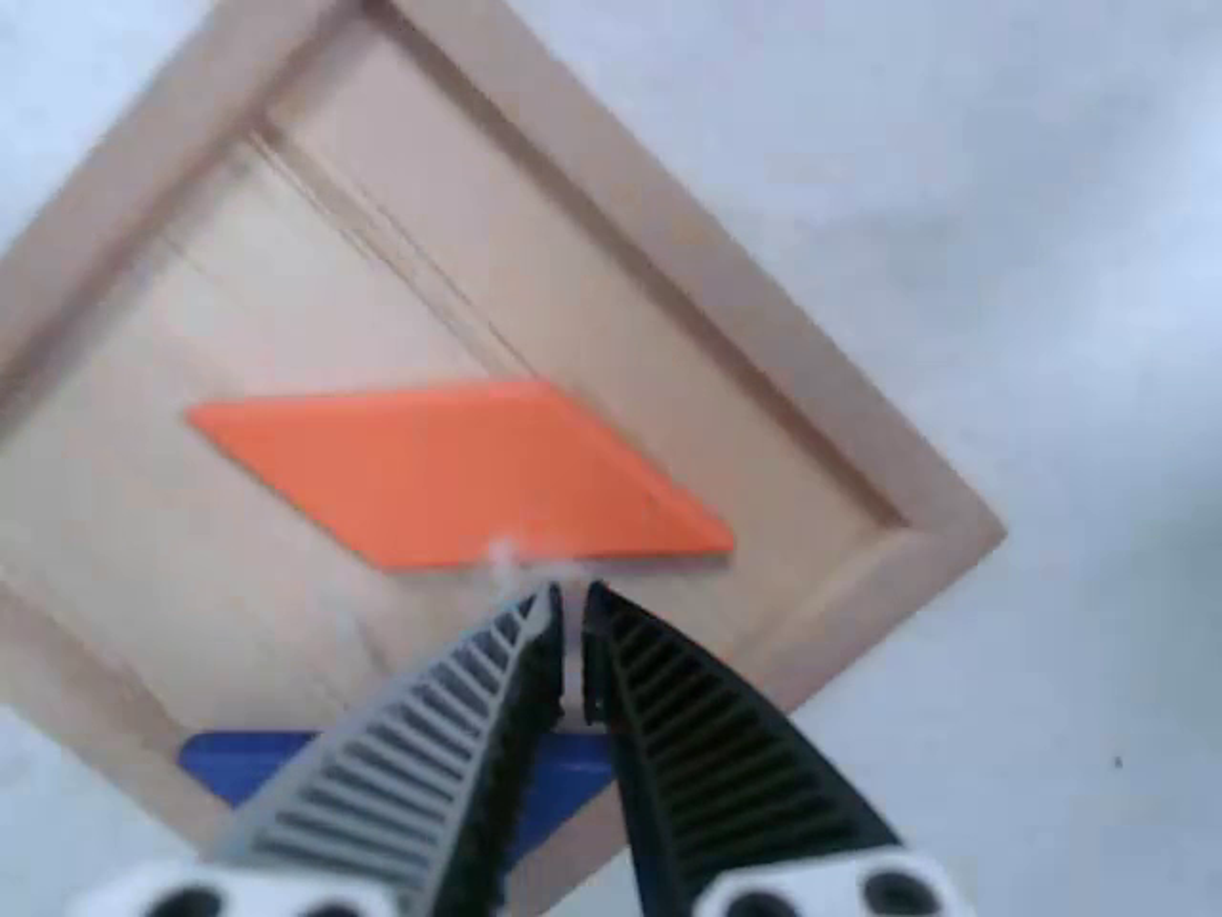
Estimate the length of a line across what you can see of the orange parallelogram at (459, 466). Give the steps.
Real span ≈ 2.8 cm
Endpoints: (455, 382), (464, 565)
Apparent span = √((464 − 455)² + (565 − 382)²) = 183 px
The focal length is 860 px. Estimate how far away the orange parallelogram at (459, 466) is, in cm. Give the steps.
Depth = focal length × real span / apparent span = 860 × 2.8 / 183 = 13.2 cm
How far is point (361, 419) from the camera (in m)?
0.12
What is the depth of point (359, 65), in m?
0.12
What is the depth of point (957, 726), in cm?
13.4
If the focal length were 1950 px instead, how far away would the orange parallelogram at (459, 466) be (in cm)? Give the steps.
Depth = focal length × real span / apparent span = 1950 × 2.8 / 183 = 29.8 cm
